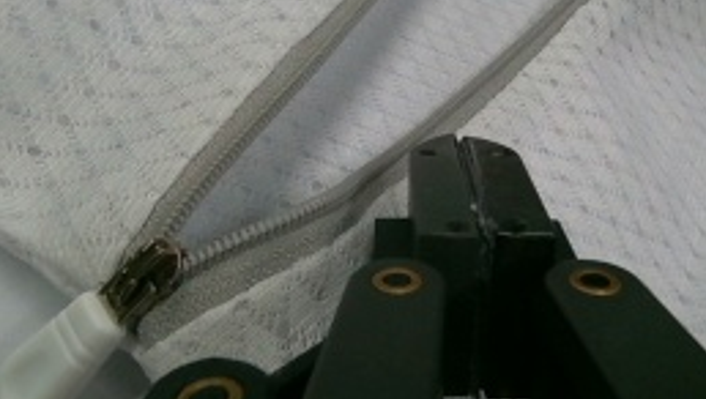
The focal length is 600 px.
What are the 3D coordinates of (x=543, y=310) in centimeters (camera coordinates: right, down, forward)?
(2.3, 1.4, 7.2)

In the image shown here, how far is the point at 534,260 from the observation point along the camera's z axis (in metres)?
0.08

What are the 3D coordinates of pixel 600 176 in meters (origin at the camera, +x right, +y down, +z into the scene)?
(0.050, -0.005, 0.116)

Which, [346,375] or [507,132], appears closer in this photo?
[346,375]

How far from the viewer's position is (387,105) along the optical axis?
0.12 m

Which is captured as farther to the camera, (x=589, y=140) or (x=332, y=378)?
(x=589, y=140)

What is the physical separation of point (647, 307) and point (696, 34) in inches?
4.66

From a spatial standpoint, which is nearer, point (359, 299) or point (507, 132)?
point (359, 299)

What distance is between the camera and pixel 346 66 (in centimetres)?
12.3

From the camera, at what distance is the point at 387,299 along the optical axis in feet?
0.23

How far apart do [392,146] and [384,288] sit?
0.05m

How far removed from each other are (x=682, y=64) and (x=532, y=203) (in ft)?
0.30

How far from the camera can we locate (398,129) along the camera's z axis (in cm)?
11.8

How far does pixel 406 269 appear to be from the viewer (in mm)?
76

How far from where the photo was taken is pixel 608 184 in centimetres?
11.6

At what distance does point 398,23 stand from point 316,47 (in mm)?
23

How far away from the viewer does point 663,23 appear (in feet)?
0.49

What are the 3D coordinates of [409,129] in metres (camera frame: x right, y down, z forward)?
(0.011, -0.014, 0.118)

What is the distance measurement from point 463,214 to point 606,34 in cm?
8.5

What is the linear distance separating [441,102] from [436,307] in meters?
0.06

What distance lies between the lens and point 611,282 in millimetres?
71
